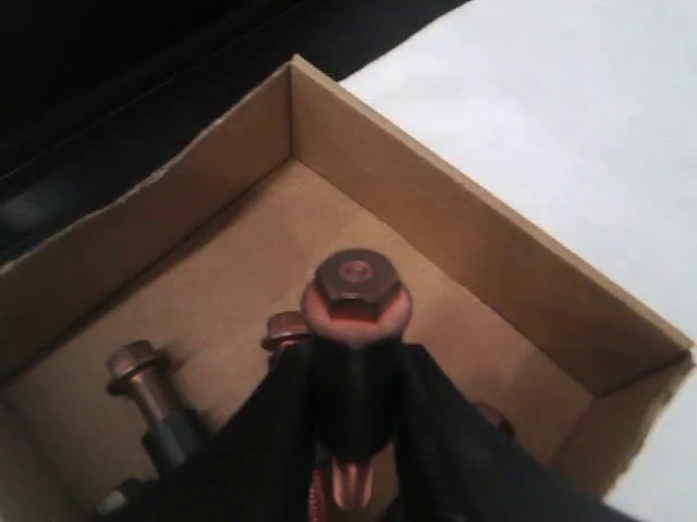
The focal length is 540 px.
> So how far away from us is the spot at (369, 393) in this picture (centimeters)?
~9.3 centimeters.
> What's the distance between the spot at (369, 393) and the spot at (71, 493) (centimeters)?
~11.3 centimeters.
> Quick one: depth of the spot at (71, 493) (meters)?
~0.155 meters.
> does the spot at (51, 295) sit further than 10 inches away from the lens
Nope.
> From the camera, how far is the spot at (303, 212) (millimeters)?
~202 millimeters.
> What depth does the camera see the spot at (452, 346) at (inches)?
~7.2 inches.
